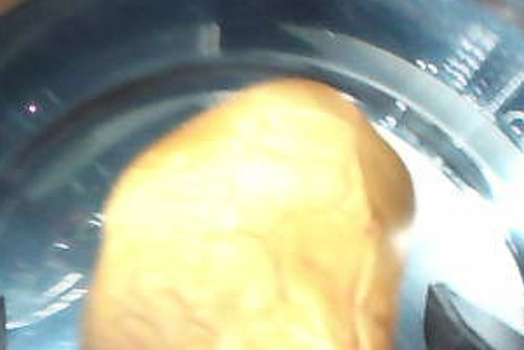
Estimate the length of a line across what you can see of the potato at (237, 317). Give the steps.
Physical size ≈ 4.2 cm
Edge pixels: (88, 303), (393, 332)
Size in pixels = √((393 - 88)² + (332 - 303)²) = 306 px
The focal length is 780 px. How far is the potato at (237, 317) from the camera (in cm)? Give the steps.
Depth = focal length · physical size / size in pixels = 780 · 4.2 / 306 = 10.7 cm
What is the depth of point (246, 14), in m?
0.175
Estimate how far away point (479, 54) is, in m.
0.157
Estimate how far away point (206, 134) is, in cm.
11.6
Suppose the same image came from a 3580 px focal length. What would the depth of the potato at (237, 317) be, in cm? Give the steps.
Depth = focal length · physical size / size in pixels = 3580 · 4.2 / 306 = 49.1 cm
